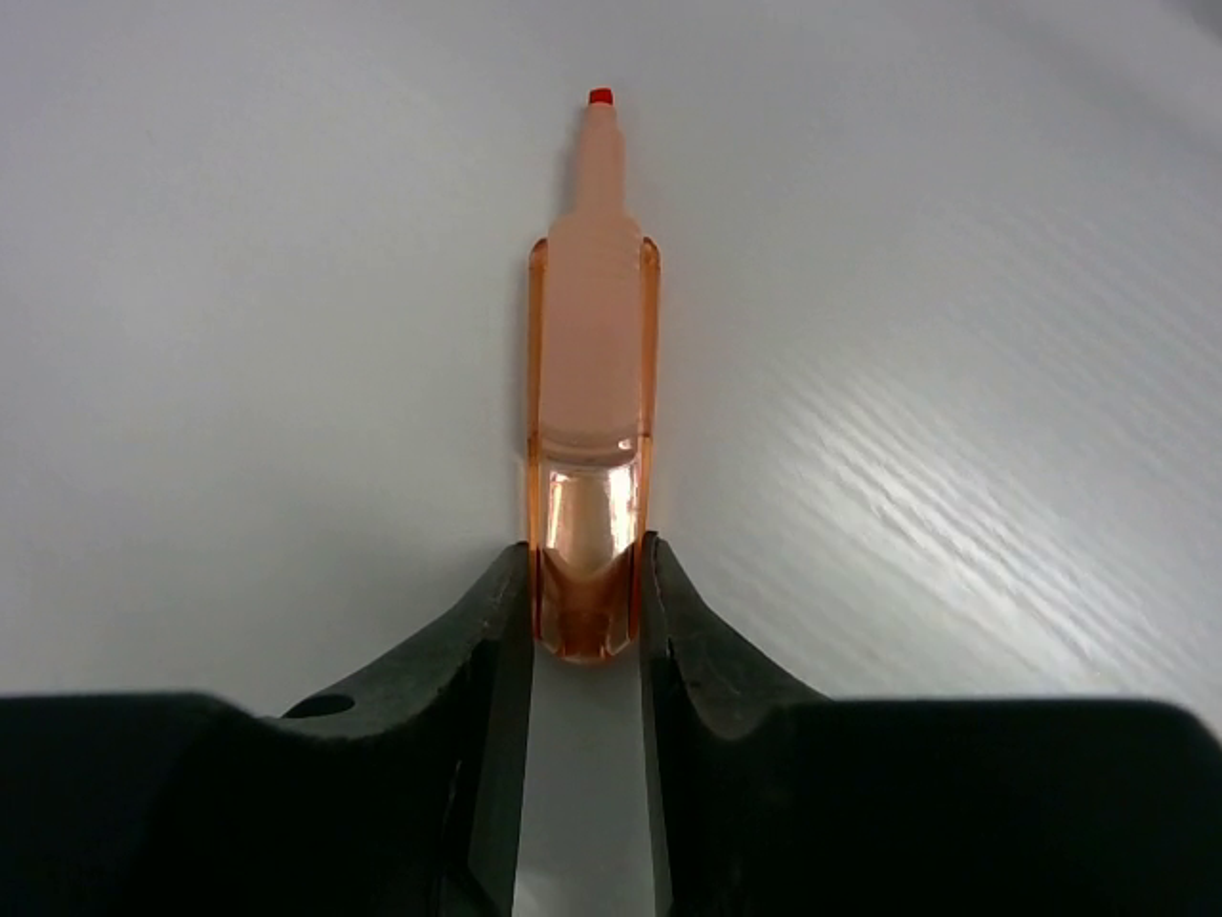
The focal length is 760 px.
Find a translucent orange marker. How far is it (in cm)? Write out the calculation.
Position in the image: (596, 272)
Endpoints: (591, 662), (596, 90)
Size in the image = sqrt((596 - 591)**2 + (662 - 90)**2) = 572 px
True size ~ 11.8 cm
Depth = focal length * true size / size in the image = 760 * 11.8 / 572 = 15.7 cm
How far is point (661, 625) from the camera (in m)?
0.10
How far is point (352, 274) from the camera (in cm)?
16.0
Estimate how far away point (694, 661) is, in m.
0.09
